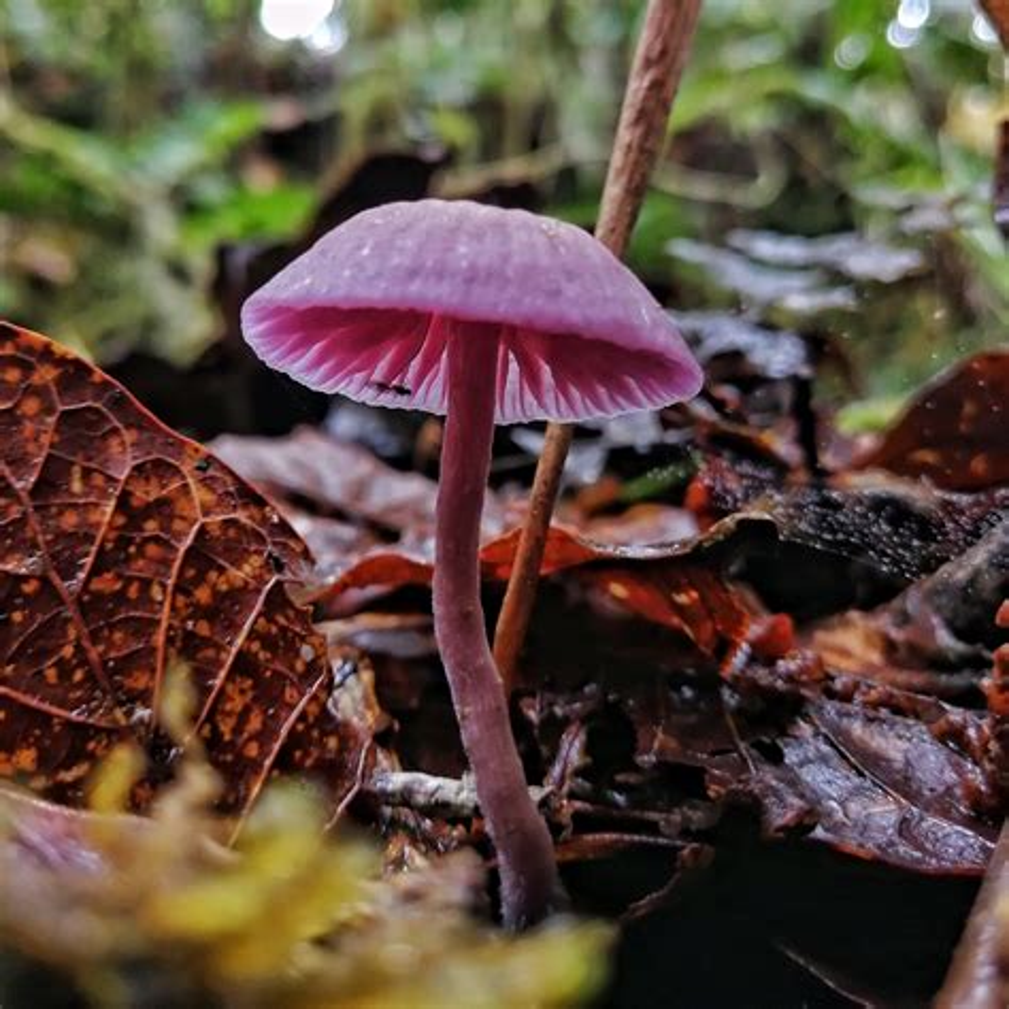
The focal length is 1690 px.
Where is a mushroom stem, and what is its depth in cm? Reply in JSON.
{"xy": [473, 635], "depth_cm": 12.6}
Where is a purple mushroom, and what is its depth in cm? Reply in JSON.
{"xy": [480, 373], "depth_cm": 12.8}
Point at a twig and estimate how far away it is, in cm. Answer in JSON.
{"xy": [433, 792], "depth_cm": 13.1}
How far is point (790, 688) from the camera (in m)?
0.142
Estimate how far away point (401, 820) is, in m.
0.129
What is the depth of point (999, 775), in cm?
12.5
